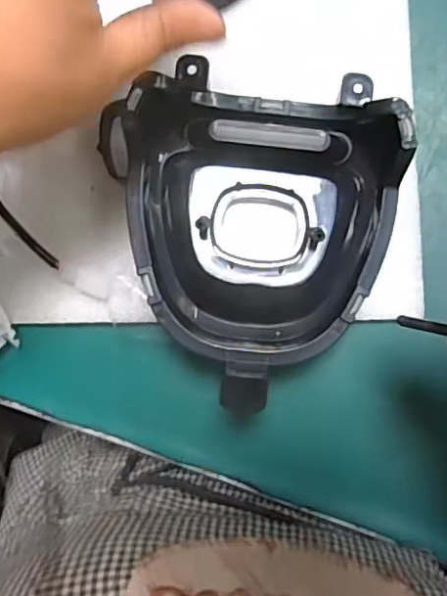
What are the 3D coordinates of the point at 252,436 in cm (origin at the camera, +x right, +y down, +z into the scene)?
(1.7, 7.4, 33.1)

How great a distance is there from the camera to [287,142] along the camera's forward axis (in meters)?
0.264

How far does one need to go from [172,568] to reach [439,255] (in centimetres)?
19.9

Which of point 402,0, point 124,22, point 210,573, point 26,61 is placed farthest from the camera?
point 402,0

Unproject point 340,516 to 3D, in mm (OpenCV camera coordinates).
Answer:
(64, 115, 325)

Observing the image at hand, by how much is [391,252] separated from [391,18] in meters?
0.135

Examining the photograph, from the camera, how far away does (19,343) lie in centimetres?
34.4

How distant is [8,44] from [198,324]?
0.508 feet

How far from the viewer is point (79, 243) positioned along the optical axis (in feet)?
1.065

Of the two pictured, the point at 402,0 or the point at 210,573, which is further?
the point at 402,0

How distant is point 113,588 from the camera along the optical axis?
24.0 centimetres

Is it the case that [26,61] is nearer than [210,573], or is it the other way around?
[26,61]

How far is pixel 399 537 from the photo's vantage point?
31.8 cm

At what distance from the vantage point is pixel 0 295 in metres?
0.334

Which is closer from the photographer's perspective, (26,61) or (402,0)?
(26,61)

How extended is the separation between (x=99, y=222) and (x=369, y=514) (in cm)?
21.6

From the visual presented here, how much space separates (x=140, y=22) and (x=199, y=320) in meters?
0.141

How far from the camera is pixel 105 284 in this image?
1.047 feet

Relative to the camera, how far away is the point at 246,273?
0.280 metres

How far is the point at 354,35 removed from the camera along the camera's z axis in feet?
1.021

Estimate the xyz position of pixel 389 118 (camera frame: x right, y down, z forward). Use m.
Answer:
(0.076, -0.082, 0.251)

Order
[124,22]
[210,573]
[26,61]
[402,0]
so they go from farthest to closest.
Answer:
[402,0] → [210,573] → [124,22] → [26,61]

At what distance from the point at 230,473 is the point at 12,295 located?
155 mm
